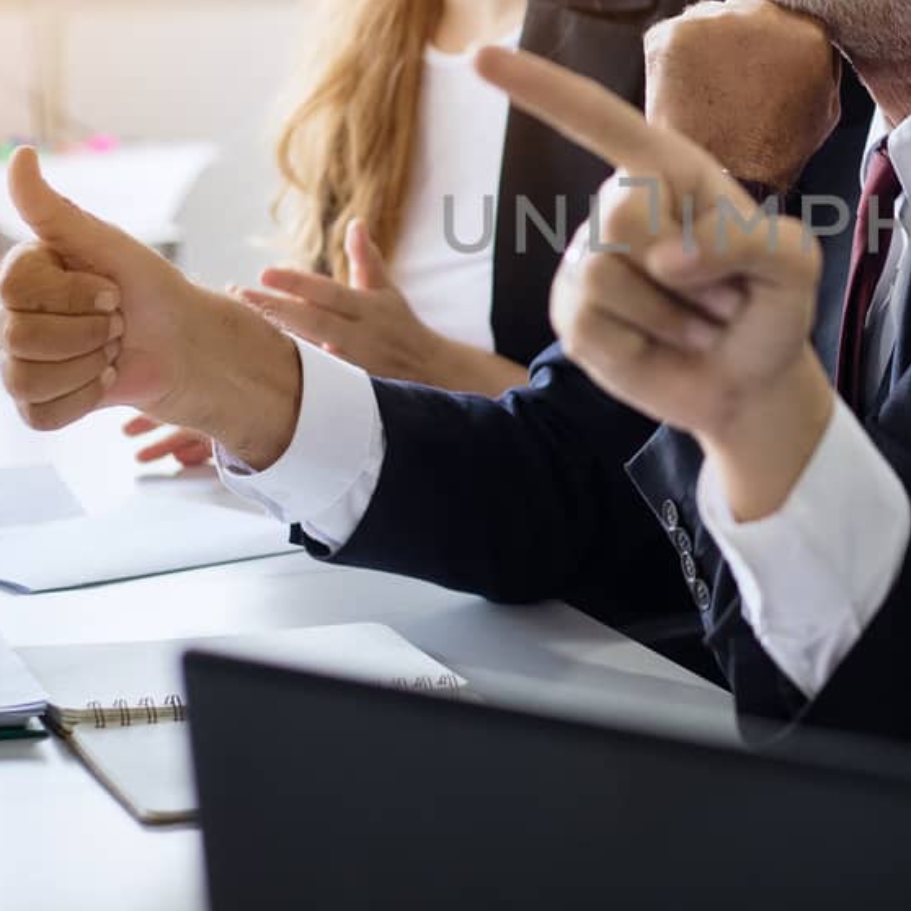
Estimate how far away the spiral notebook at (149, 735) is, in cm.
137.1
